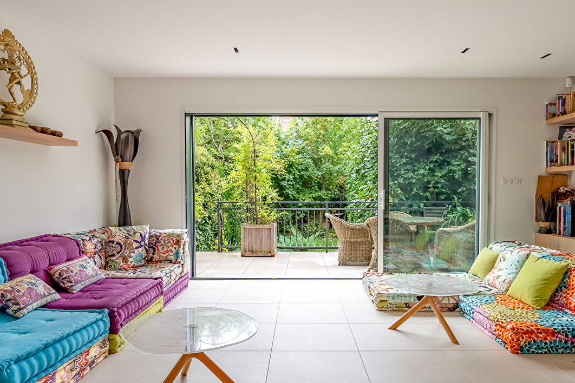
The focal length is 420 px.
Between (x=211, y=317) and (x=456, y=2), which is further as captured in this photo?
(x=456, y=2)

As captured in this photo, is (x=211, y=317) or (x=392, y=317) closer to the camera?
(x=211, y=317)

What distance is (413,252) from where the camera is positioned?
5.27 metres

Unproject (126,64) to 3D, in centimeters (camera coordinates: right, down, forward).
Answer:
(-177, -141, 472)

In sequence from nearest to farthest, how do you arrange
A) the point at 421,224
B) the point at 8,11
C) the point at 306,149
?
the point at 8,11, the point at 421,224, the point at 306,149

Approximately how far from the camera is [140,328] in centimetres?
236

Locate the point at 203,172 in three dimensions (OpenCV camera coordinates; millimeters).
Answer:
(-1656, -367, 8407)

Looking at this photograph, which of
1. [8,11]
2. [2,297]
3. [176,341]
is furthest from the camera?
[8,11]

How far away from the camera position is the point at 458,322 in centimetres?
375

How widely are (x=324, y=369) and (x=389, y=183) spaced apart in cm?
295

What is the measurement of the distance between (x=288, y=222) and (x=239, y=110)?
3371 mm

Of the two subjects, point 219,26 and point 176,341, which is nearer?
point 176,341

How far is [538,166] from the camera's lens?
5209 millimetres

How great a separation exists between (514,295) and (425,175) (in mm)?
1902

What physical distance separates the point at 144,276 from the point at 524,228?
4536 mm

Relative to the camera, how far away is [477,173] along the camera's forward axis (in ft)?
17.3

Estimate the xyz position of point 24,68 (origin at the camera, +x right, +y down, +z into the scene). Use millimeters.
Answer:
(-2251, -1048, 3676)

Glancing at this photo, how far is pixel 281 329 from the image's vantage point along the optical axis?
140 inches

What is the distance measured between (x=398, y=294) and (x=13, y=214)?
3.35m

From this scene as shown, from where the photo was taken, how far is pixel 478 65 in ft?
15.3

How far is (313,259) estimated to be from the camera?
23.4 feet

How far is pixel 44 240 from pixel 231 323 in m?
2.13

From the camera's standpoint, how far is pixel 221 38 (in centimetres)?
385
